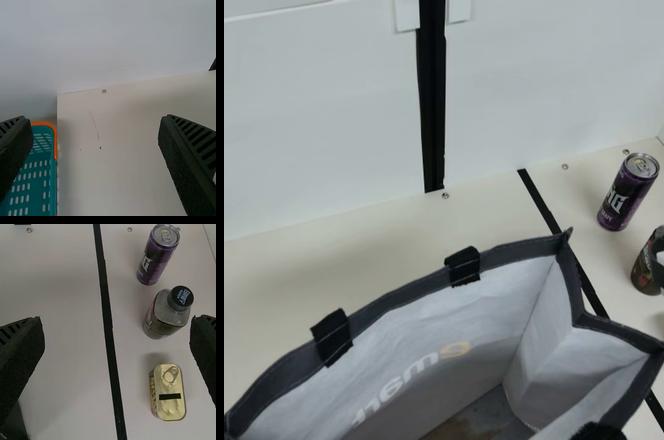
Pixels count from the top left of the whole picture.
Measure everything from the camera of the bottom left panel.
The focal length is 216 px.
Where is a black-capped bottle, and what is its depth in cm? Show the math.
Pixel: (168, 314)
Endpoints: (152, 304), (187, 321)
Apparent size = √((187 − 152)² + (321 − 304)²) = 39 px
True size ≈ 6.8 cm
Depth = focal length × true size ÷ apparent size = 216 × 6.8 ÷ 39 = 37.7 cm
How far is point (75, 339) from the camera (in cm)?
45.3
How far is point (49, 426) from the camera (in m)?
0.387
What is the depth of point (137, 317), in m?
0.495
